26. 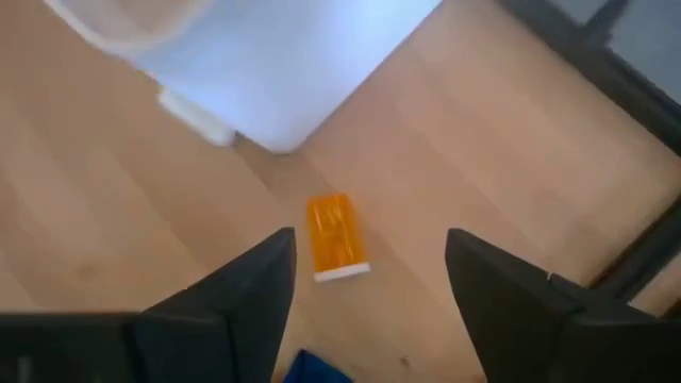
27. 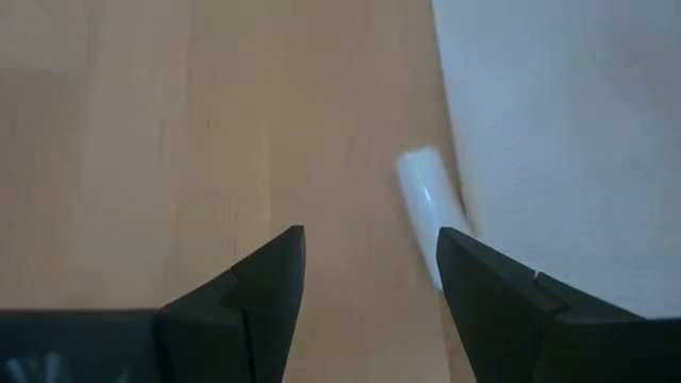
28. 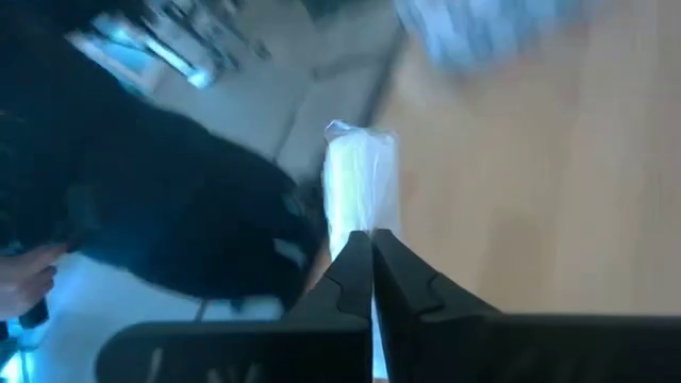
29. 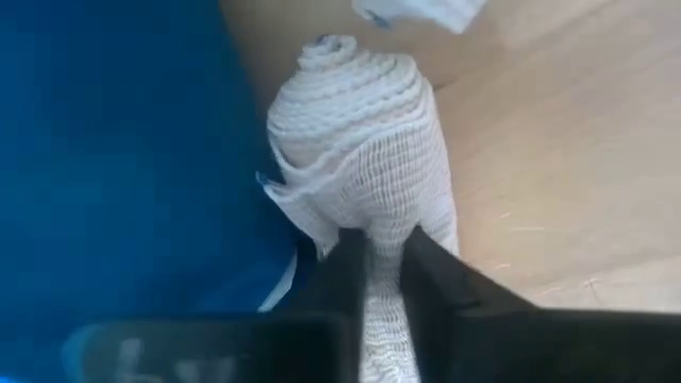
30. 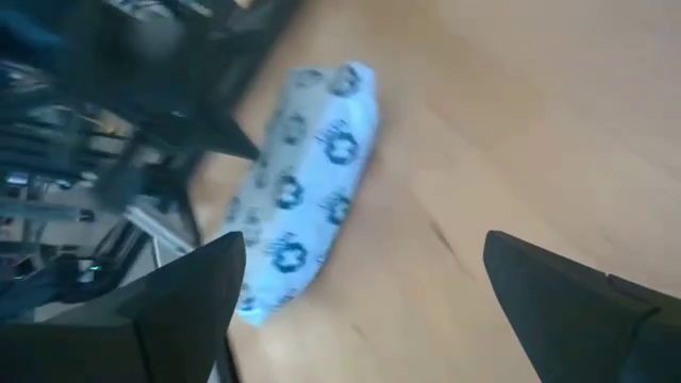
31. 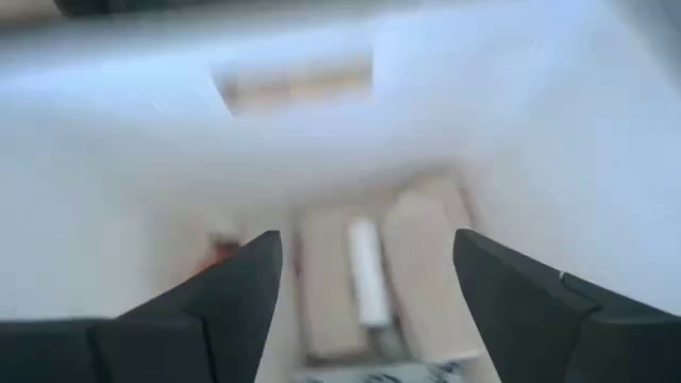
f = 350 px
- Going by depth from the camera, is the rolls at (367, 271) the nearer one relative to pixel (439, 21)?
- no
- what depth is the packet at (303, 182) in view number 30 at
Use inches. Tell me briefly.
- Close to 9.5 inches.
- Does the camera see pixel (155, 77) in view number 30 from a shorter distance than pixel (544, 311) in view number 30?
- no
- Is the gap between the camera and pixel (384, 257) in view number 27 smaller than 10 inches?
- yes
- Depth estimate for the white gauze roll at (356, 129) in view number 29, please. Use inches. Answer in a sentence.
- It's 3.8 inches away.
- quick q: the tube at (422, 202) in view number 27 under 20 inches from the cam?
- yes
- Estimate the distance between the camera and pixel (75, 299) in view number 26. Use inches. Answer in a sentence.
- The depth is 12.6 inches.
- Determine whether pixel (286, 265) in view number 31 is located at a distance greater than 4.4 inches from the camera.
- yes
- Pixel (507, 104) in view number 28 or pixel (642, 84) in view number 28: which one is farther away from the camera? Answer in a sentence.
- Pixel (507, 104) in view number 28 is farther.
